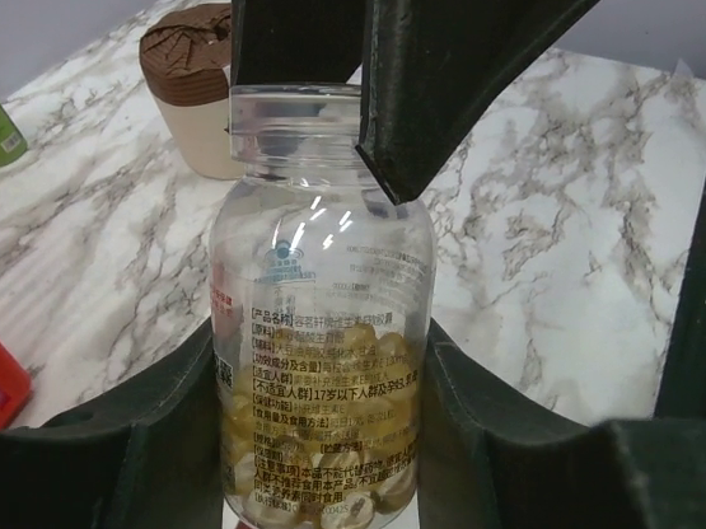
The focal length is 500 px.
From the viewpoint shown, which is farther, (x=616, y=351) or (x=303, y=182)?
(x=616, y=351)

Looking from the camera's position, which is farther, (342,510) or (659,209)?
(659,209)

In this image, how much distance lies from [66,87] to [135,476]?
636 millimetres

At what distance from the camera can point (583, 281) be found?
0.369 meters

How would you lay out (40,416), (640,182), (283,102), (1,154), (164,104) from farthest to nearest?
(1,154)
(640,182)
(164,104)
(40,416)
(283,102)

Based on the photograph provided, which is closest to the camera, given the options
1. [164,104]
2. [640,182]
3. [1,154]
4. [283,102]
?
[283,102]

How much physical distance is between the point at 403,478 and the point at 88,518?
0.065m

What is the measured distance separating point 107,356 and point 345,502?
0.307 metres

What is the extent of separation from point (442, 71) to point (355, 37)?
41 mm

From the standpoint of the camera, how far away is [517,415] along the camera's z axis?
0.076 m

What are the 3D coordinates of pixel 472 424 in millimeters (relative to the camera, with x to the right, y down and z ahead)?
(17, 23, 70)

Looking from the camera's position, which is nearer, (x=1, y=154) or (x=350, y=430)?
(x=350, y=430)

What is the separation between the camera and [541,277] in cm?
37.2

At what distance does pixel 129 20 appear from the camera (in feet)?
2.184

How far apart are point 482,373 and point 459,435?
0.097 feet

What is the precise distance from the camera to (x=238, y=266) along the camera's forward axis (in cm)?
9.4

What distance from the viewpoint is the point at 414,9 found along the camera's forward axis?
0.077m

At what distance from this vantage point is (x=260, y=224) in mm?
92

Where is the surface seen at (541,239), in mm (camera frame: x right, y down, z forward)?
(149, -20, 394)

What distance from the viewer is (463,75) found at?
8.7cm

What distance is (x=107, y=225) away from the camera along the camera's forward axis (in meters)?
0.432

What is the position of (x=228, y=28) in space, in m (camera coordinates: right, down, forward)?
(-0.103, -0.196, 0.409)

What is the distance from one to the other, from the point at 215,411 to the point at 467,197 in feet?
1.165
